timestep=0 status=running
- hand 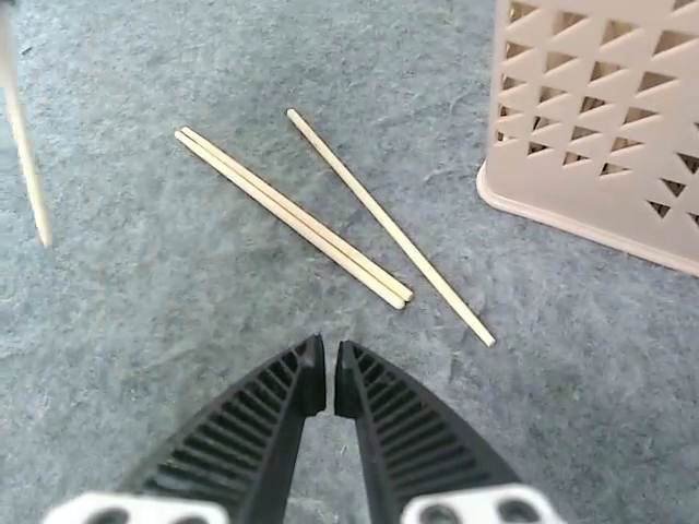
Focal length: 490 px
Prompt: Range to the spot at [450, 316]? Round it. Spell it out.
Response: nine inches

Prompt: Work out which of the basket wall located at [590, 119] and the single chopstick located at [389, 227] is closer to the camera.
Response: the basket wall

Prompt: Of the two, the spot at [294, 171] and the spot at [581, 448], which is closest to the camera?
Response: the spot at [581, 448]

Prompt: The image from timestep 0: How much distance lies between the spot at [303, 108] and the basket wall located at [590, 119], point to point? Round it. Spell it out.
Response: seven inches

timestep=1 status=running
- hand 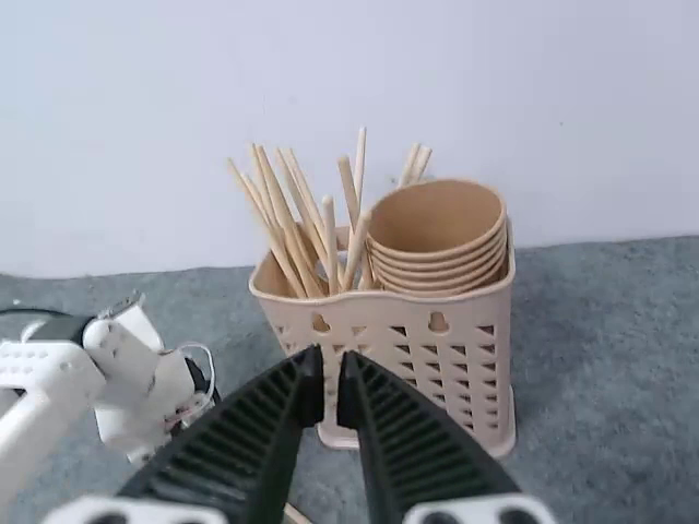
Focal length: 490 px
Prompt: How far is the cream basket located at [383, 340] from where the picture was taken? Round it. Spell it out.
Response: eleven inches

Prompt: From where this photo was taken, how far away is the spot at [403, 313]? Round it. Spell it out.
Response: ten inches

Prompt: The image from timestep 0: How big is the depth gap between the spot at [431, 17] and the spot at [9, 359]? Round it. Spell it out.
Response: three inches

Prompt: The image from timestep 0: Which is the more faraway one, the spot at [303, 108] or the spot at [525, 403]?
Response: the spot at [303, 108]

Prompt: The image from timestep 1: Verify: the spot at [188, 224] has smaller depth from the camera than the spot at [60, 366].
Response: no

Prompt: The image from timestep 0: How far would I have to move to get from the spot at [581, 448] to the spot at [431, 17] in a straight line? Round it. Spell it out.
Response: eleven inches

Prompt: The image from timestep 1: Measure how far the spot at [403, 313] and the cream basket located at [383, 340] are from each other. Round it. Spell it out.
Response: one inch

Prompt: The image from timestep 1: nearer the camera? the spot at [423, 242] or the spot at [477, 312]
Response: the spot at [477, 312]

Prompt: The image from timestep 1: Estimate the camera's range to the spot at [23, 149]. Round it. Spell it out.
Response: twenty-two inches

